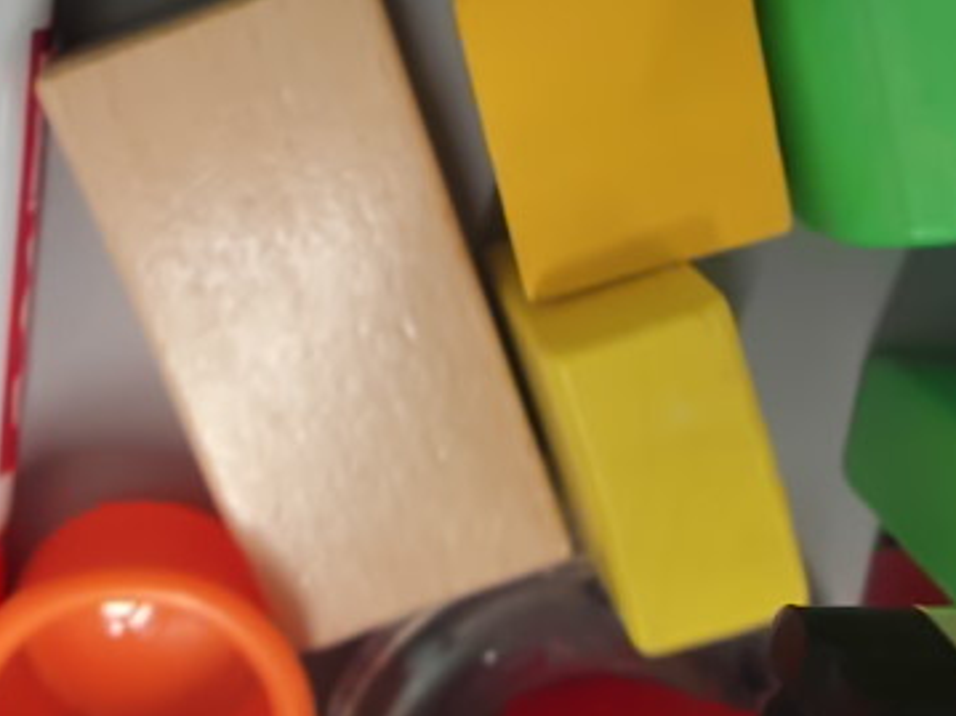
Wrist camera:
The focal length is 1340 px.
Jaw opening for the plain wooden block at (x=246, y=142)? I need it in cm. Approximately 4.3 cm.
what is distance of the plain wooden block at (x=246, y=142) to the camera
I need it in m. 0.172 m or so.
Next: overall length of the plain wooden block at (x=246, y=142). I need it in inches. That's around 3.5 in.
